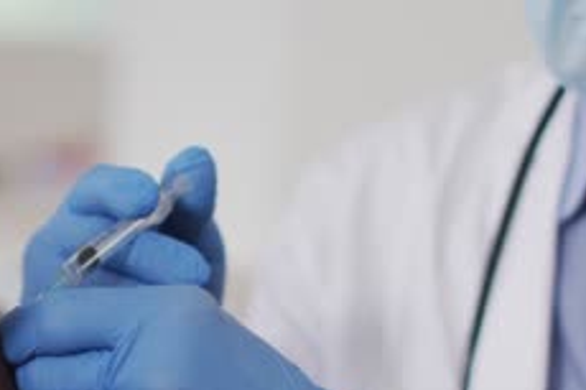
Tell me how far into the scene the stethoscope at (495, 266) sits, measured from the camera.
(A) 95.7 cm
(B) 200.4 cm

(A) 95.7 cm

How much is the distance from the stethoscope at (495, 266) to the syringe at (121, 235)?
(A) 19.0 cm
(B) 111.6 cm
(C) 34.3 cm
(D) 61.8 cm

(A) 19.0 cm

